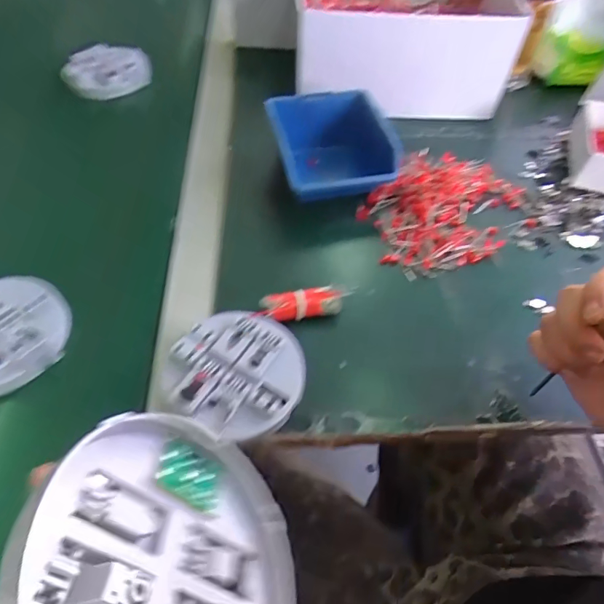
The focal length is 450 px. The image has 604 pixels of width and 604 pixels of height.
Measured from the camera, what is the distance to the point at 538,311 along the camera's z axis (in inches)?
15.41

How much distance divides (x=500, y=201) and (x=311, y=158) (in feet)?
0.681

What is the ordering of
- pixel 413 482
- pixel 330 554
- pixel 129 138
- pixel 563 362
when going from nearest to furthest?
pixel 563 362 < pixel 330 554 < pixel 413 482 < pixel 129 138

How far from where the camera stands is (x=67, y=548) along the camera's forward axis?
13.7 centimetres

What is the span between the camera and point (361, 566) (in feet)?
1.426

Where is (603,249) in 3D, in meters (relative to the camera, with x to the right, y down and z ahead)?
(0.293, -0.051, 0.433)

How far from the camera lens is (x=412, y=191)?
452 millimetres

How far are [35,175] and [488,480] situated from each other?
3.100 feet

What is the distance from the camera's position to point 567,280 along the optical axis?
420 millimetres

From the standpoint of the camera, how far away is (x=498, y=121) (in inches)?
21.40

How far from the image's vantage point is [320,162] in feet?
1.634

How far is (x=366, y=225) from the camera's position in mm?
450

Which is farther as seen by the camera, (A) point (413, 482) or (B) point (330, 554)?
(A) point (413, 482)

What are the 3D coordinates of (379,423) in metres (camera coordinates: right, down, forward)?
(0.057, 0.090, 0.331)

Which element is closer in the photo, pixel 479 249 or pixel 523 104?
pixel 479 249

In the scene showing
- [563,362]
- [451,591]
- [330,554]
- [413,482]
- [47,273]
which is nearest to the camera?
[563,362]

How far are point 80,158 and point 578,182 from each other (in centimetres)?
82.6

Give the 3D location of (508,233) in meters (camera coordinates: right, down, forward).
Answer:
(0.205, -0.068, 0.442)

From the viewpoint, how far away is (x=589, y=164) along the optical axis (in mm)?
444

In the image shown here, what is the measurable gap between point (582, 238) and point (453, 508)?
31.5 centimetres

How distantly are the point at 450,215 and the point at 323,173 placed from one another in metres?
0.149

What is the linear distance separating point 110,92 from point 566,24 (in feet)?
1.941

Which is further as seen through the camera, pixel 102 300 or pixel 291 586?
pixel 102 300
